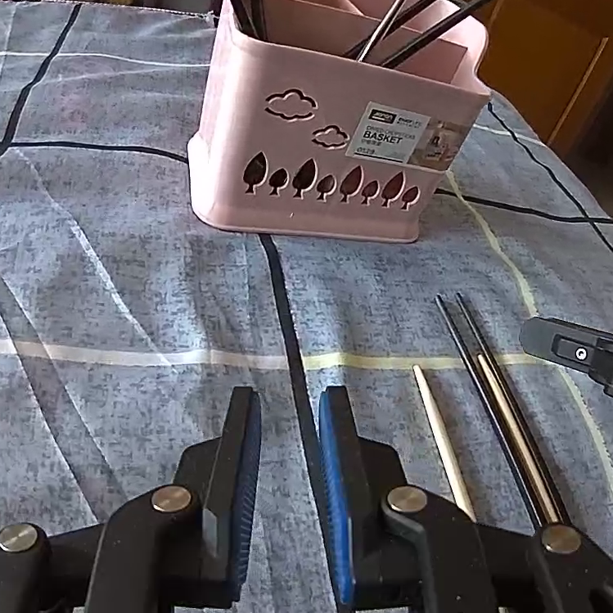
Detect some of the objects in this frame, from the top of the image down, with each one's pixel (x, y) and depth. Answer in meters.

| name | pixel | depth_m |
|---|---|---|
| black chopstick | [541, 480] | 0.210 |
| wooden chopstick | [552, 512] | 0.197 |

